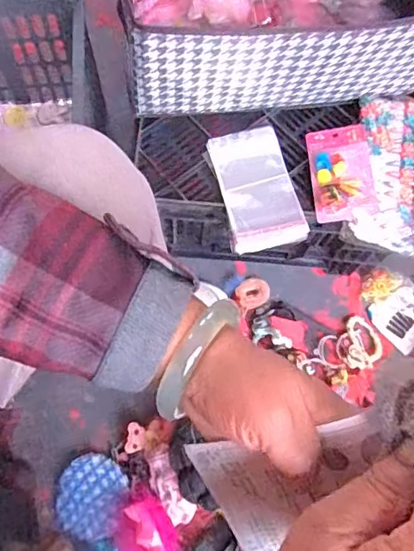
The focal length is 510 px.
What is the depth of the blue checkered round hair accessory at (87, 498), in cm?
67.4
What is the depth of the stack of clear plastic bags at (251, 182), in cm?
68.0
